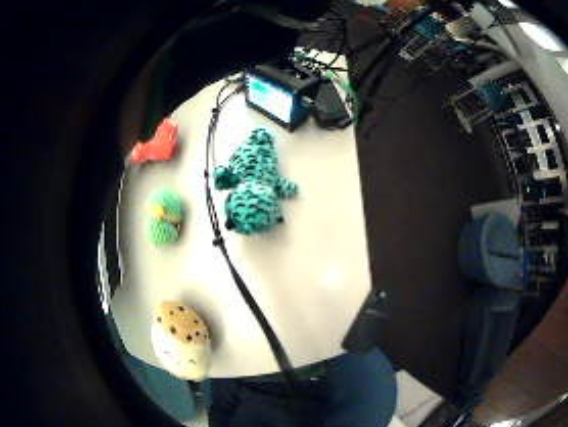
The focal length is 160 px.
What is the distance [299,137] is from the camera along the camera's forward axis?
275 millimetres

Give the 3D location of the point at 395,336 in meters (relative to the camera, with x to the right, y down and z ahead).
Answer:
(0.212, 0.259, 0.200)

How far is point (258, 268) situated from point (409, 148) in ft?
1.416

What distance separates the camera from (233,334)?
0.223 metres

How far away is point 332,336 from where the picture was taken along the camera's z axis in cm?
21.0

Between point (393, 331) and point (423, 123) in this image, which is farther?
point (423, 123)

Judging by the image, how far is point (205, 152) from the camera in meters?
0.273

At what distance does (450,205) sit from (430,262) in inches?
6.41

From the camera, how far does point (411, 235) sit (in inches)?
9.43

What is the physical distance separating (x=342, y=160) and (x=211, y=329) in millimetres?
396

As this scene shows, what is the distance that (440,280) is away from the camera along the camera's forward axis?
197 mm

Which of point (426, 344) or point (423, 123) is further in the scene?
point (423, 123)

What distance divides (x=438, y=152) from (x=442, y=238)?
9.62 inches

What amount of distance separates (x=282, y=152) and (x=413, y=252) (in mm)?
322

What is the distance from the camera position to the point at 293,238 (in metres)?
0.244

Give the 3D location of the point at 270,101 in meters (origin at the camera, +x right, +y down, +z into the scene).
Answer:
(-0.038, -0.207, 0.258)

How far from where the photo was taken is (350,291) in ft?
0.720

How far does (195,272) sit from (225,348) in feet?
0.495

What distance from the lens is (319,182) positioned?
258 mm

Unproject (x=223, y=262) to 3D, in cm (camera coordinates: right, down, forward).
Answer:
(-9.9, 7.4, 24.0)
